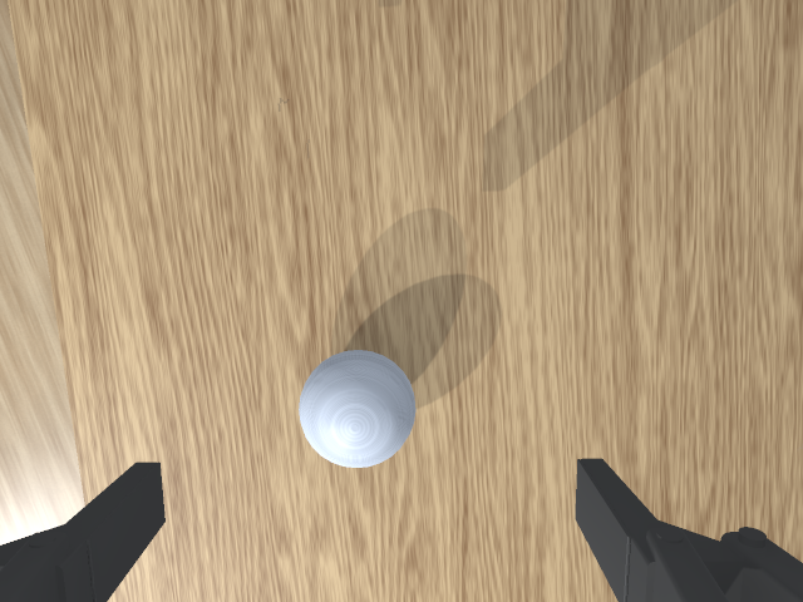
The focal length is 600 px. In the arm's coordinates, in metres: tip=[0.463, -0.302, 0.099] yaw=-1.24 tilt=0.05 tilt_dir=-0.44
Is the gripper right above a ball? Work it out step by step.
Ball: pixel (356, 409)
Where the gripper would land: (373, 421)
Error right in the image: about -0.006 m
Error up in the image: about 0.005 m
Image right, in the arm's axes = (cos(yaw), sin(yaw)) = (cos(-1.24), sin(-1.24)) = (0.325, -0.946)
Image up, in the arm's axes = (-sin(yaw), cos(yaw)) = (0.946, 0.325)
Move = error right * image right + error up * image up = -0.006 * (0.325, -0.946) + 0.005 * (0.946, 0.325) = (0.003, 0.007) m
Goal = tip + move = (0.463, -0.302) + (0.003, 0.007) = (0.466, -0.295) m
Length of the move = sqrt(0.003^2 + 0.007^2) = 0.008 m
Lined up (within 0.02 m)? 0.008 < 0.02, so yes
